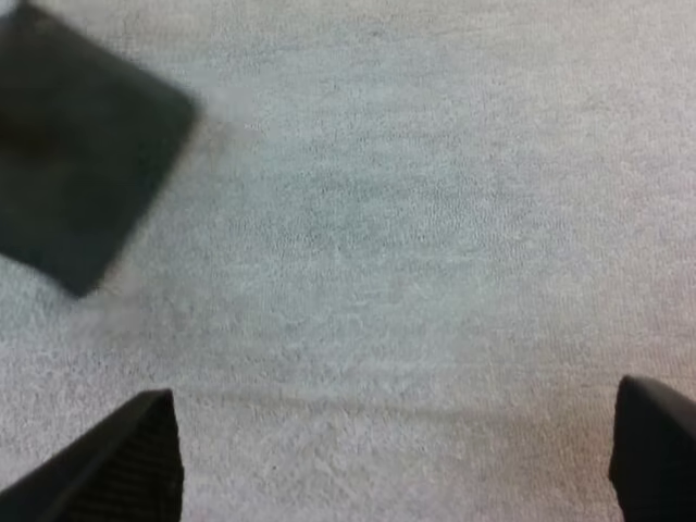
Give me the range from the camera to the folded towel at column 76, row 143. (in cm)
49.1 cm
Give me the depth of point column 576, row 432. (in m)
0.354 m
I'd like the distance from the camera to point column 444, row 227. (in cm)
40.7 cm
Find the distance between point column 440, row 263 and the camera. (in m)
0.400 m
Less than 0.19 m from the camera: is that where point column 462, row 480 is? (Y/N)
N
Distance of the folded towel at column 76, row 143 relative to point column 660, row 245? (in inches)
15.8 in
